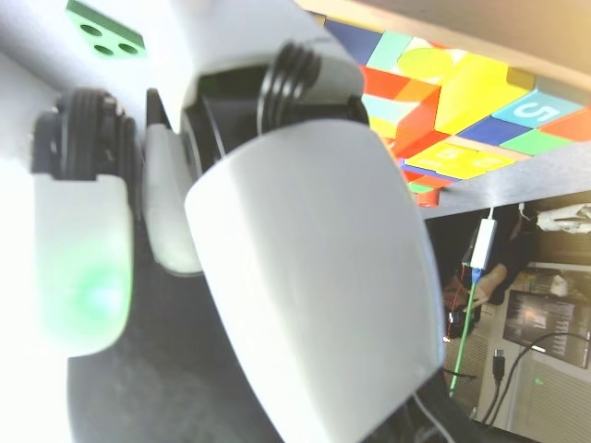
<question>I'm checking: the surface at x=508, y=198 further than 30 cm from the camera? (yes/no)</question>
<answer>Yes</answer>
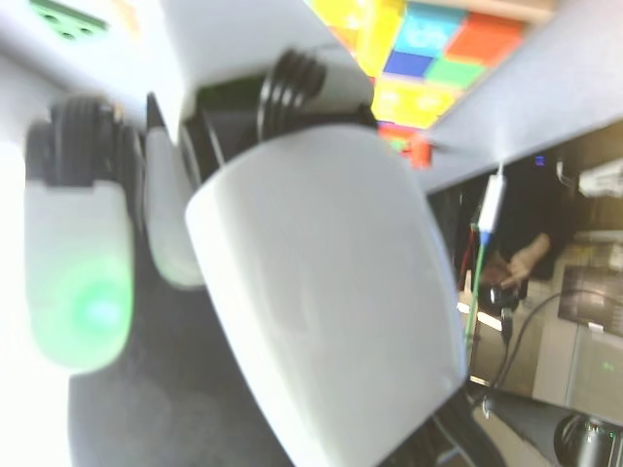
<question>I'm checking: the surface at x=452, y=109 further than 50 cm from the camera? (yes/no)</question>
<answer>No</answer>
